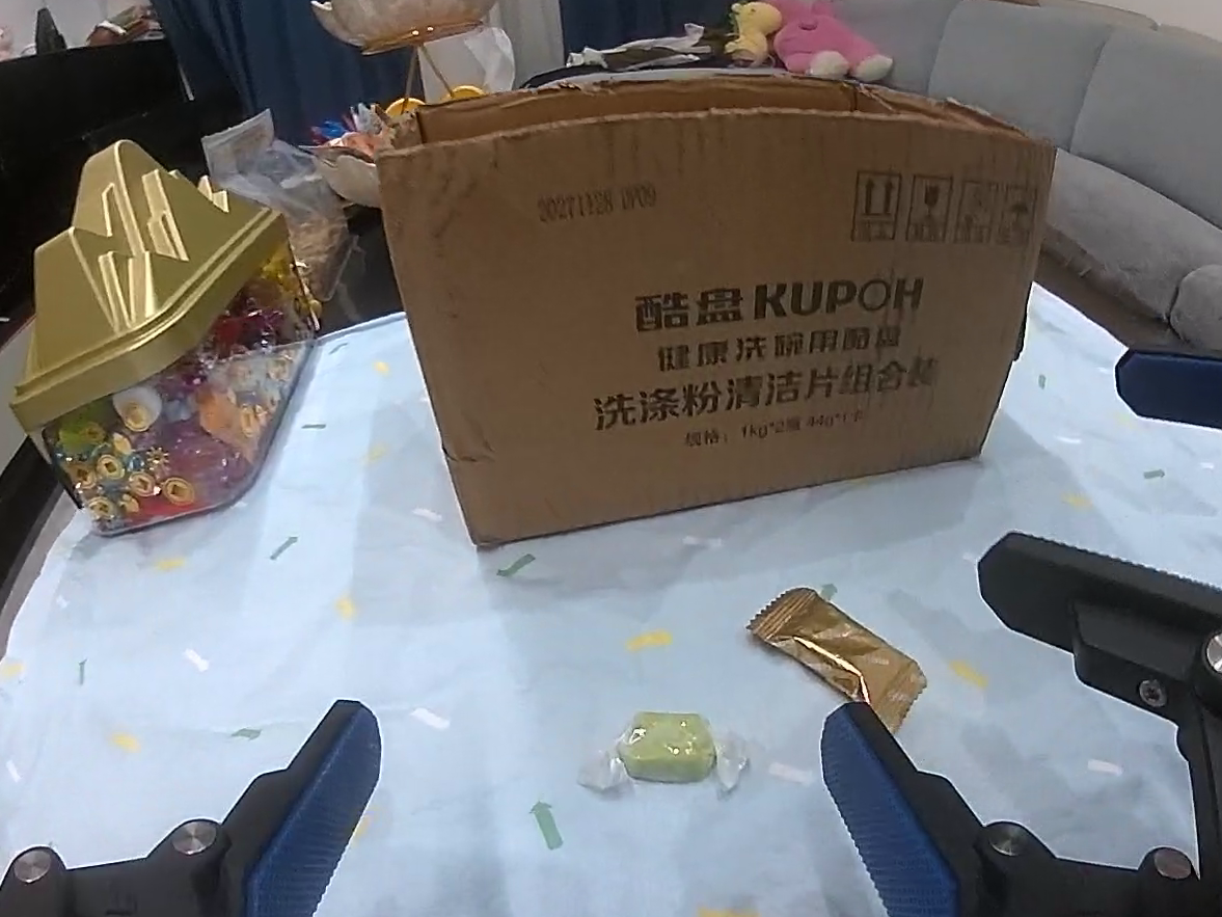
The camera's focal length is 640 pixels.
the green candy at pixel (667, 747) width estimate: 28 mm
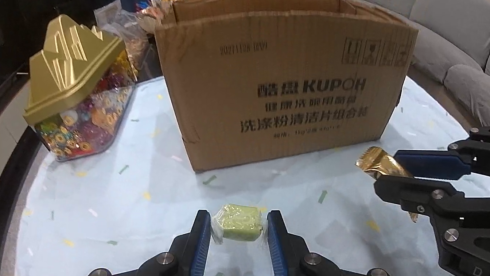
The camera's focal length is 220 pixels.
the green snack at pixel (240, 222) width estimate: 27 mm
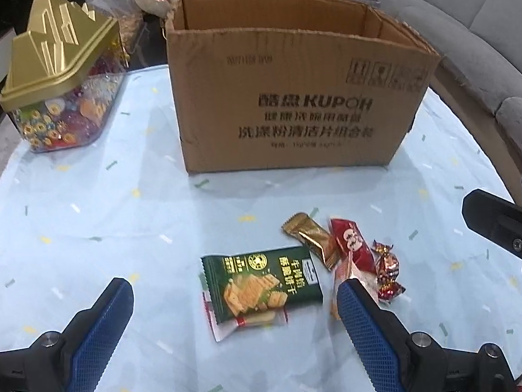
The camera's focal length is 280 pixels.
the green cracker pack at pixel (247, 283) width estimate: 44 mm
